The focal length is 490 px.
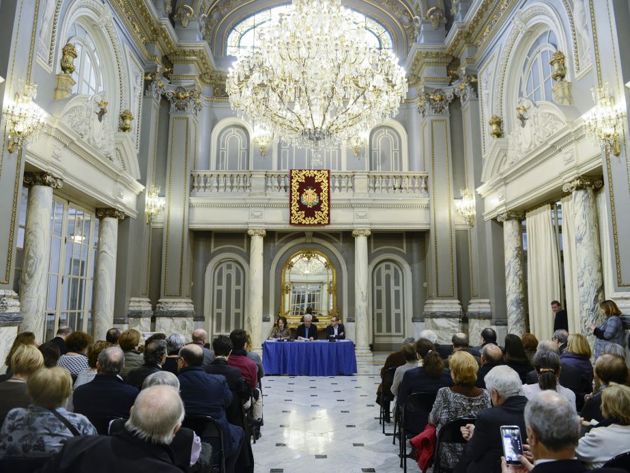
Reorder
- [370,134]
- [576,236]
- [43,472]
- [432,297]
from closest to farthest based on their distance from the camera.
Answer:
[43,472]
[576,236]
[432,297]
[370,134]

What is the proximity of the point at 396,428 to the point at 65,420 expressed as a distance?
4.30 meters

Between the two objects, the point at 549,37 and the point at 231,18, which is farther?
the point at 231,18

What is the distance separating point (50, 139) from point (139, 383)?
5.60 metres

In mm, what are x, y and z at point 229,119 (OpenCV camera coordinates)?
(-2651, -3636, 15249)

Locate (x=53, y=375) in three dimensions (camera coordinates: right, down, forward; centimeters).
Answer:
(-132, 70, 247)

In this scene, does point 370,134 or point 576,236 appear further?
point 370,134

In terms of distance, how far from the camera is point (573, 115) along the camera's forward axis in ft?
27.2

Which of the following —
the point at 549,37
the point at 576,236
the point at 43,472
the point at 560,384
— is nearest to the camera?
the point at 43,472

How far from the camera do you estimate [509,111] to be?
11141 millimetres

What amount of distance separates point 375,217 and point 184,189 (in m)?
5.19

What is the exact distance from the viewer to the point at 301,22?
8687mm

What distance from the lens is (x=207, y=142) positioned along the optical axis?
594 inches

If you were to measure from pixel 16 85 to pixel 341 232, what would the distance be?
31.5 feet

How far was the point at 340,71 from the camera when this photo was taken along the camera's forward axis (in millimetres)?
8900

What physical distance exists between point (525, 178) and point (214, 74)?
9.83 m

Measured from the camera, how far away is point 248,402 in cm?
500

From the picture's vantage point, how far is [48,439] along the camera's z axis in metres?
2.39

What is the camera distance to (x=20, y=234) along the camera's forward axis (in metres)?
7.74

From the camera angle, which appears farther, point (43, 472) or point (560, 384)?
point (560, 384)

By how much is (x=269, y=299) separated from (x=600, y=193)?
904 cm

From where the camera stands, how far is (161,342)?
423 centimetres

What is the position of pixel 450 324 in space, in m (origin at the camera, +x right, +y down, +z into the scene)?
(3.48, 2.25, 12.58)
